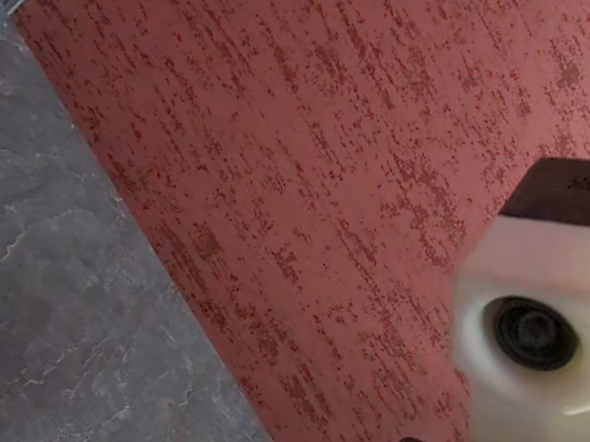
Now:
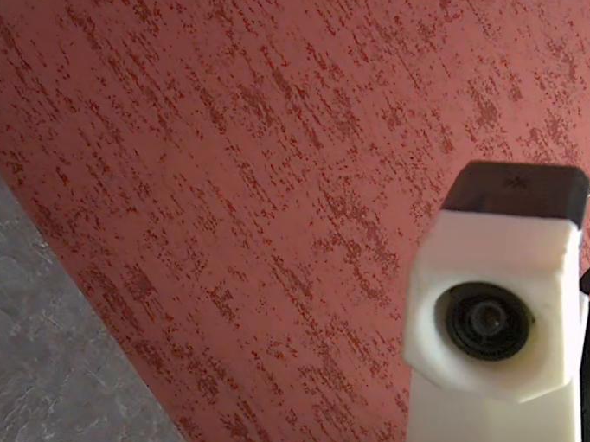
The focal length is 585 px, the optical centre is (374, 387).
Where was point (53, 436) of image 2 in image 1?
[125, 385]
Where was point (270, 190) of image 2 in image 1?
[339, 151]
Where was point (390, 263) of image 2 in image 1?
[457, 230]
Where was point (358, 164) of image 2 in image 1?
[430, 127]
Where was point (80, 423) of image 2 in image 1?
[150, 374]
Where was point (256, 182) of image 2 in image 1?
[326, 142]
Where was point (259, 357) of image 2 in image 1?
[321, 321]
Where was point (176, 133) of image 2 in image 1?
[248, 91]
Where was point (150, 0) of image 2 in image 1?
out of view
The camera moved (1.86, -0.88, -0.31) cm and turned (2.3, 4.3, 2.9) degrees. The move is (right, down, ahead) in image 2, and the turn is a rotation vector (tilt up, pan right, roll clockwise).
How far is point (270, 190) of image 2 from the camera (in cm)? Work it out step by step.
Match in image 1: (339, 151)
Lens distortion: small, but non-square pixels can throw off triangulation
Depth by eye: about 68.0 cm
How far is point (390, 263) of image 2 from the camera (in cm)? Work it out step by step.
Match in image 1: (457, 230)
Lens distortion: small, but non-square pixels can throw off triangulation
Depth by eye: about 69.2 cm
